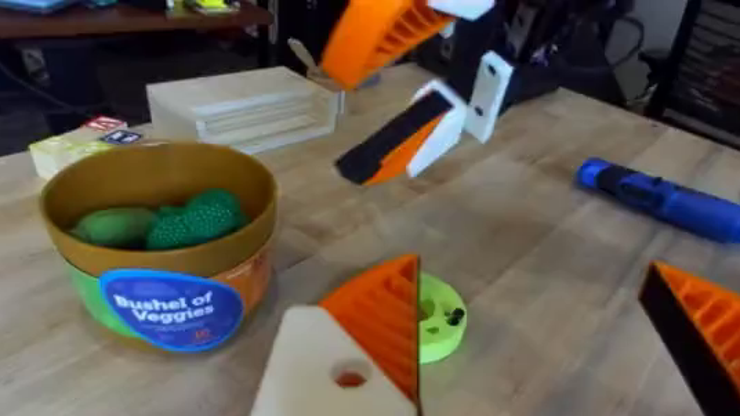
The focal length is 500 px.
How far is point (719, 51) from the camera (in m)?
1.556
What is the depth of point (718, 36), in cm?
154.2
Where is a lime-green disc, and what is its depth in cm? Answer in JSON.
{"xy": [442, 308], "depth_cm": 39.1}
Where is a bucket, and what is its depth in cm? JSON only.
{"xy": [173, 297], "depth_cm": 29.7}
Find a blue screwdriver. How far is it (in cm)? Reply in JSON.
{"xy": [700, 213], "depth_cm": 56.8}
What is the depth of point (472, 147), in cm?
69.5
